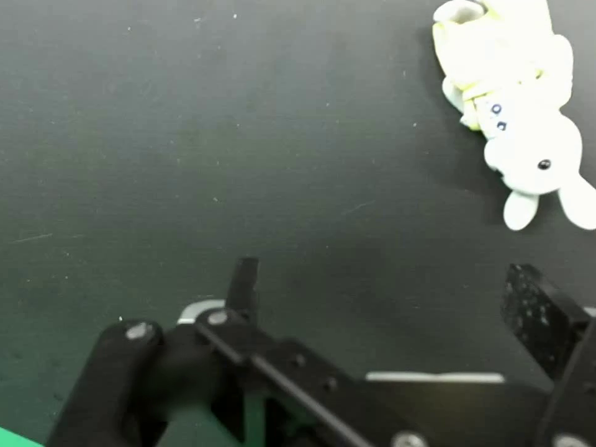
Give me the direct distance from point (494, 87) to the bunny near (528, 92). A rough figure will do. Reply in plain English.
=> A straight line from point (494, 87) to the bunny near (528, 92) would be 12 mm long.
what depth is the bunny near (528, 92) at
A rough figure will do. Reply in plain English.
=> The camera depth at the bunny near (528, 92) is 163 mm.
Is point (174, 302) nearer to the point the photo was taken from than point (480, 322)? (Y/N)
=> N
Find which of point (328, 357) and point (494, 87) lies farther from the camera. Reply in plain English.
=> Of point (328, 357) and point (494, 87), the more distant from the viewpoint is point (328, 357).
